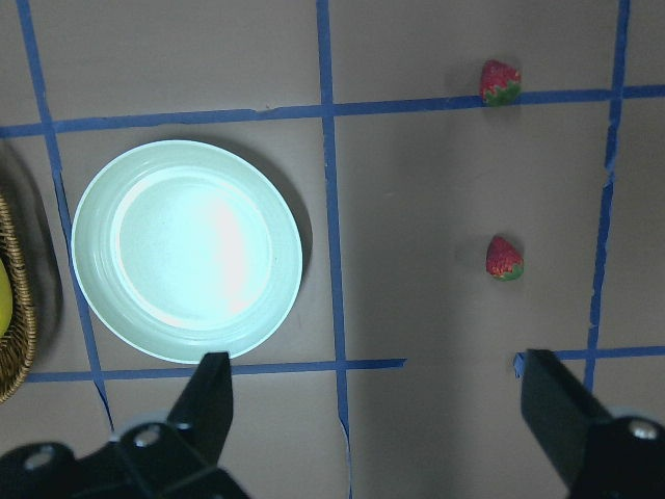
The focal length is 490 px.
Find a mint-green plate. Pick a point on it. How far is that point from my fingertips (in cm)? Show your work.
Where the fingertips would meet: pixel (375, 365), depth ~ 15.9 cm
Mint-green plate: pixel (188, 250), depth ~ 43.4 cm
Forward = object depth - fingertip depth = 43.4 - 15.9 = 27.5 cm
Right of the fingertips ~ -14.7 cm
Down from the fingertips ~ -3.7 cm
Total distance = sqrt(forward**2 + right**2 + down**2) = sqrt(27.5**2 + (-14.7)**2 + (-3.7)**2) = 31.4 cm
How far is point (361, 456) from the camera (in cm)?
49.8
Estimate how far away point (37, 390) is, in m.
0.480
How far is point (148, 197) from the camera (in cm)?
42.0
